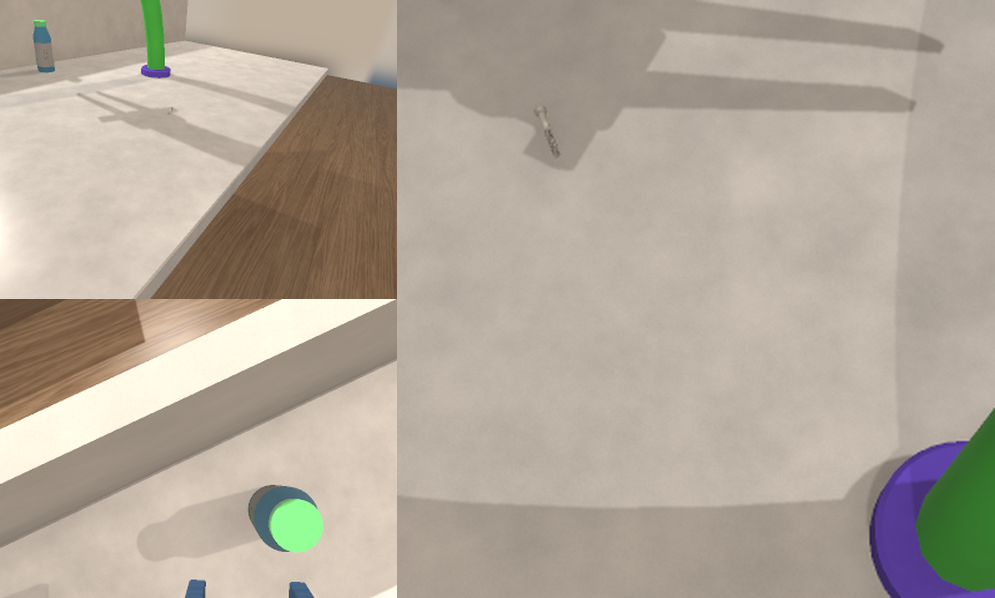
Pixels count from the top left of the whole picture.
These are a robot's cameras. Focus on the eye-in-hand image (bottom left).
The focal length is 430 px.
From where the camera is, is the spot at pixel x=23, y=538 the more distant one compared to the bottle seen at x=287, y=519? (Y/N)
Y
From where the camera is, is the spot at pixel x=299, y=538 the more distant one compared to the spot at pixel x=132, y=488? (Y/N)
N
From where the camera is, is the spot at pixel x=68, y=363 the more distant one compared to the spot at pixel x=144, y=572? (Y/N)
Y
How far into the scene is the spot at pixel x=322, y=327, counting from the camera?
17.5 centimetres
Depth of the spot at pixel x=209, y=382 from the viewer?
17.6 centimetres
Straight-line distance, the spot at pixel x=132, y=488 to the bottle seen at x=287, y=519?
17.6 centimetres
